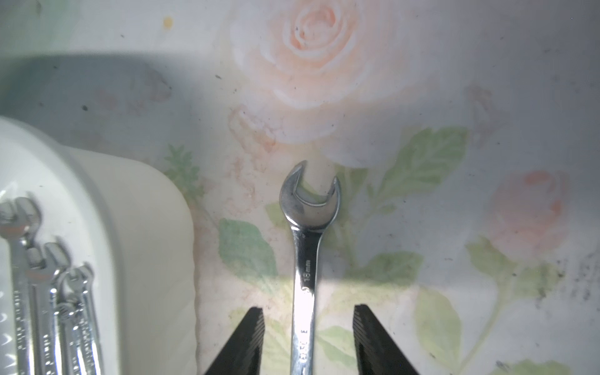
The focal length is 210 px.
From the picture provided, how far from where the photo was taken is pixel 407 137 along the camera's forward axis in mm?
120

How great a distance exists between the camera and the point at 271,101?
0.125 metres

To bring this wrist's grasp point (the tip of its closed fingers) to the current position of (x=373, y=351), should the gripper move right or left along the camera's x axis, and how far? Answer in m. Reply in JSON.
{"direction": "right", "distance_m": 0.023}

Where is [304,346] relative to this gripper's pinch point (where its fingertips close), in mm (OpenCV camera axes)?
(1, 39, 37)

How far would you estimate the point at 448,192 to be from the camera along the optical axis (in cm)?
12.0

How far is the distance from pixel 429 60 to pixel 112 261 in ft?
0.543

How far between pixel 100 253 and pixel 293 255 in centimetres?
8.8

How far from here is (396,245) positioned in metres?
0.125

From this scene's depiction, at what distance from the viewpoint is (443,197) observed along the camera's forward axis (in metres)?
0.121

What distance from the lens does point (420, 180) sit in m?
0.121

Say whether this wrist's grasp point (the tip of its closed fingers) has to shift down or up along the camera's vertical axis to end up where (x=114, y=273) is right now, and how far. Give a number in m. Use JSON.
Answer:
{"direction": "up", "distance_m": 0.027}

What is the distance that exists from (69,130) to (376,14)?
0.200m

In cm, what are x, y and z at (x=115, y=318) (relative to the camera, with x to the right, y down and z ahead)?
(-6.0, 3.8, 6.7)

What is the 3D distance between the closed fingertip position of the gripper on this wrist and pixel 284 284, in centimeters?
3.8

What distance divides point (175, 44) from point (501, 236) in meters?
0.218

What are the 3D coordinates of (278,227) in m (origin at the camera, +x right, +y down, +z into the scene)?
(-0.014, 0.020, 0.129)

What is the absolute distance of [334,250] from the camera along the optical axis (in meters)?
0.128

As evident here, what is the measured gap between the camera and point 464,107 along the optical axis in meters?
0.117

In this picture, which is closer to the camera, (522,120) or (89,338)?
(522,120)

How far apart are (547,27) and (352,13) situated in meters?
0.102

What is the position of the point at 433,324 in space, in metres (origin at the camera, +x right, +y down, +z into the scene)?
(0.079, 0.074, 0.126)

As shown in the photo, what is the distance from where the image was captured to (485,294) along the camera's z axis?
12.3 centimetres

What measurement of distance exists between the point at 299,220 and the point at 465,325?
11.4 centimetres

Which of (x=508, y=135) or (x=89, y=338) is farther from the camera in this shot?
(x=89, y=338)

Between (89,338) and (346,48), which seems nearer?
(346,48)
